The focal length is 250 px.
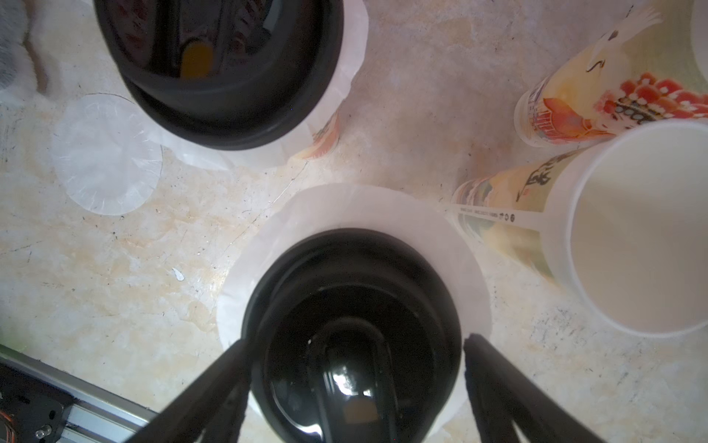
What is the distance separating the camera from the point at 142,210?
27.3cm

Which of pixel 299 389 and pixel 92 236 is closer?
pixel 299 389

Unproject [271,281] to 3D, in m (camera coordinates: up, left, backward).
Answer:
(-0.023, 0.032, -0.094)

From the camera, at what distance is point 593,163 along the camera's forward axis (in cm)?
10.3

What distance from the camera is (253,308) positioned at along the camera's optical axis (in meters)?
0.09

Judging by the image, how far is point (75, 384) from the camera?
288 millimetres

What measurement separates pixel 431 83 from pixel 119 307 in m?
0.42

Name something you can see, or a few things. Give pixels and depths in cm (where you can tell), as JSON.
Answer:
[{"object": "open cup", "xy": [643, 230]}, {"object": "blurred black lid", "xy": [352, 326], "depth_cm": 8.6}]

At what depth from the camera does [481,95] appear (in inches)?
10.50

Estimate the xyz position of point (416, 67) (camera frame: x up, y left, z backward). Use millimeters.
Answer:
(149, -64, -264)

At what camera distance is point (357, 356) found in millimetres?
87

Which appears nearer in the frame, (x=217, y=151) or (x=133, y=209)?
(x=217, y=151)

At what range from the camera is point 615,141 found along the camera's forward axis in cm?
10.4

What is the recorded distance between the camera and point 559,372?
292 mm

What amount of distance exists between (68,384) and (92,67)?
0.33 m

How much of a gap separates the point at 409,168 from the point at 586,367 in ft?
1.00

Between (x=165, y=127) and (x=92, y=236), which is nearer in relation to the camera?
(x=165, y=127)

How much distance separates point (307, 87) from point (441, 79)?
225mm
